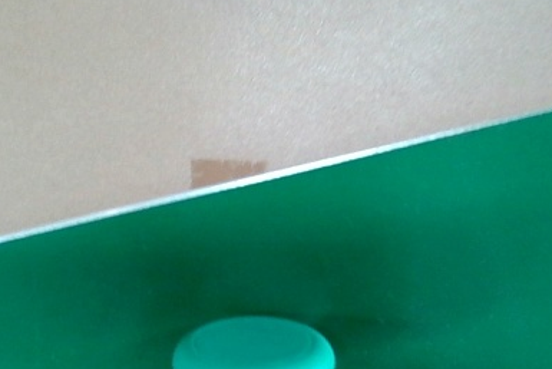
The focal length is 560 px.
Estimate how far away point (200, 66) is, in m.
0.211
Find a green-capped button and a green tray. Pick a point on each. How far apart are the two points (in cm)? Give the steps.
Green-capped button: pixel (255, 362), depth ≈ 12.6 cm
Green tray: pixel (518, 283), depth ≈ 14.3 cm
Gap across the image ≈ 6.9 cm
Depth gap = 14.3 − 12.6 = 1.7 cm
Straight-line distance = √(gap across the image² + depth gap²) = √(6.9² + 1.7²) = 7.1 cm
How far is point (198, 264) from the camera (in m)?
0.147
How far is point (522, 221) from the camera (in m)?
0.141
